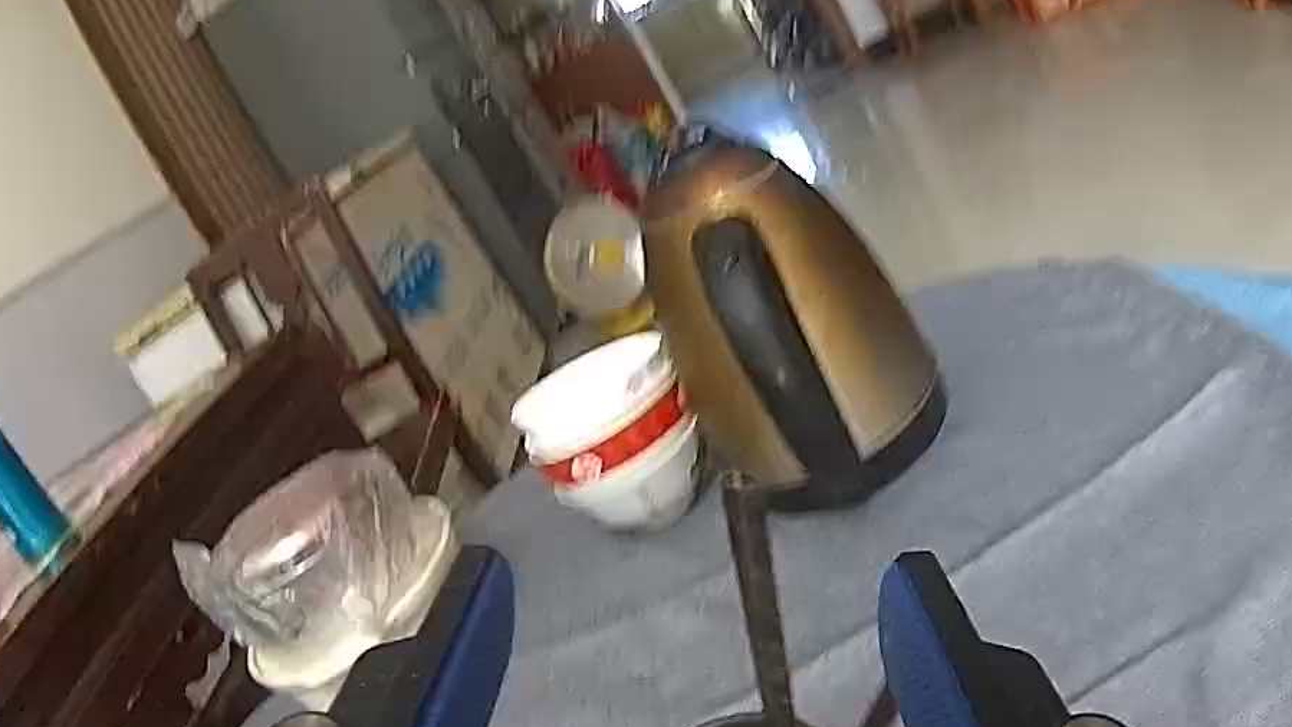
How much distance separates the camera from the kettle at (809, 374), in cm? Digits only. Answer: 43.2
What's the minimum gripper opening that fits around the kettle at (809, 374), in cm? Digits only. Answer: 13.6
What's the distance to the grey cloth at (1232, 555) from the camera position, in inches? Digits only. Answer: 13.2
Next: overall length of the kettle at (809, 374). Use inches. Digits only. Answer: 9.1
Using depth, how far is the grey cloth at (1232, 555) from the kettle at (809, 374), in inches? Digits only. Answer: 8.8
